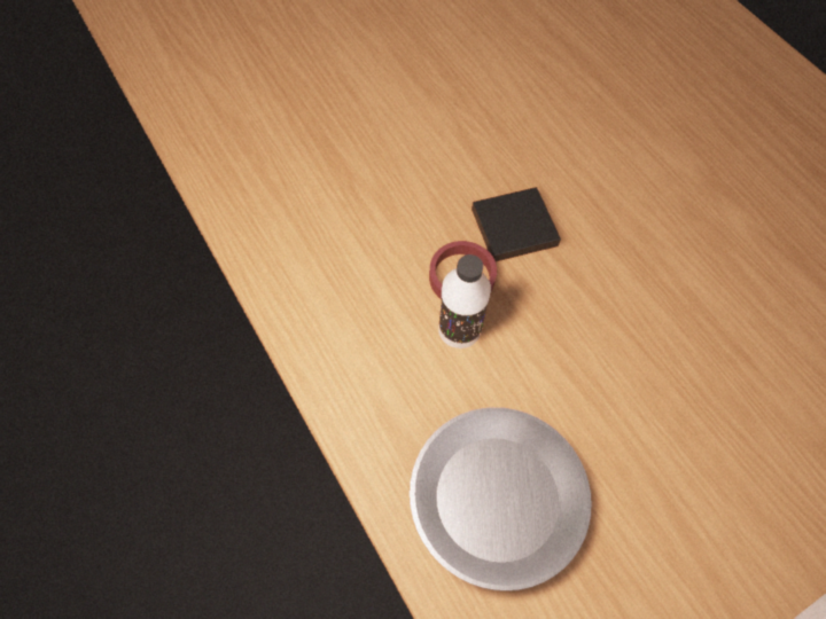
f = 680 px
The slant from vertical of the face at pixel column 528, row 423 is 47°.
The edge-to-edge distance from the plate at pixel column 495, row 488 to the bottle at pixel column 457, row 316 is 9.4cm.
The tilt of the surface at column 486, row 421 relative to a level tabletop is 42°.
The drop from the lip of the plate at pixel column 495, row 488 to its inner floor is 2.4cm.
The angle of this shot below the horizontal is 63°.
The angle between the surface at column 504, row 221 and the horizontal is 0°.
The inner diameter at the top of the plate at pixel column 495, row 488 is 19.8cm.
